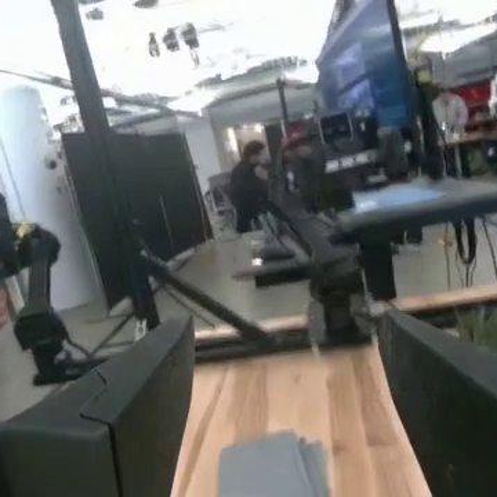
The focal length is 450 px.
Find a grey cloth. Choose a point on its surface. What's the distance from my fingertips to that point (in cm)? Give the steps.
Where the fingertips would meet: pixel (289, 327), depth ≈ 10.9 cm
Grey cloth: pixel (274, 467), depth ≈ 51.8 cm
Ahead = object depth − fingertip depth = 51.8 − 10.9 = 40.9 cm
Right of the fingertips ≈ 2.2 cm
Down from the fingertips ≈ 23.3 cm
Total distance = √(ahead² + right² + down²) = √(40.9² + 2.2² + 23.3²) = 47.1 cm
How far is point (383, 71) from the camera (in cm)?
107.5
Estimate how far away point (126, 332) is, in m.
3.651
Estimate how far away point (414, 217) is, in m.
1.171
